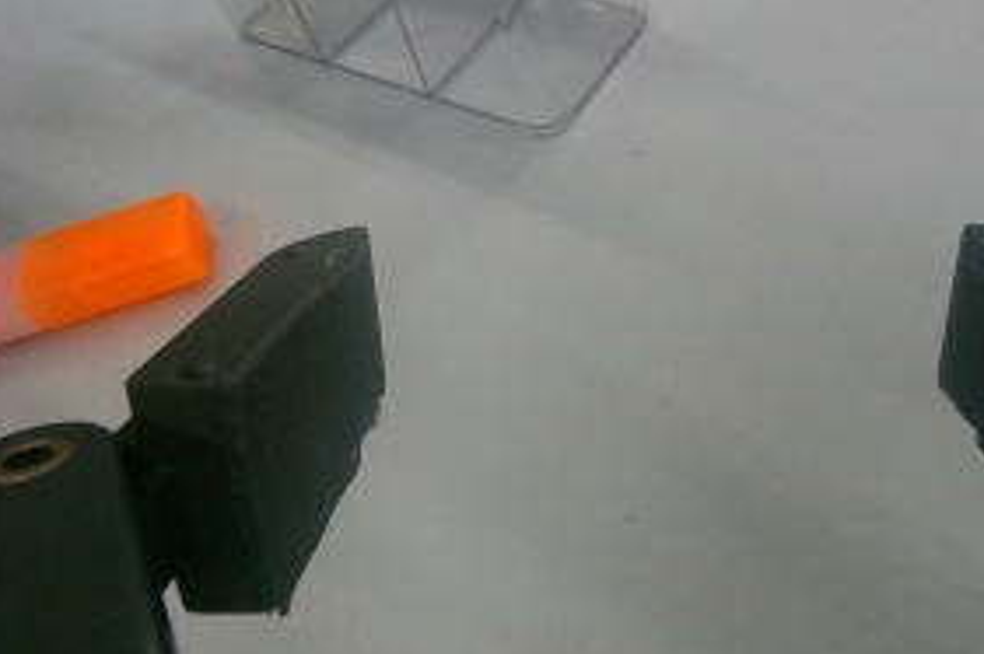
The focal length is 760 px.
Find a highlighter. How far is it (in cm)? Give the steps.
Pixel: (131, 253)
Edges: (18, 245), (46, 332)
Size in the image = √((46 - 18)² + (332 - 245)²) = 91 px
Actual size ≈ 2.2 cm
Distance = focal length × actual size / size in the image = 760 × 2.2 / 91 = 18.4 cm
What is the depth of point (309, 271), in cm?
8.5
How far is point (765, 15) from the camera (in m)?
0.229
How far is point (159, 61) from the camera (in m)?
0.248
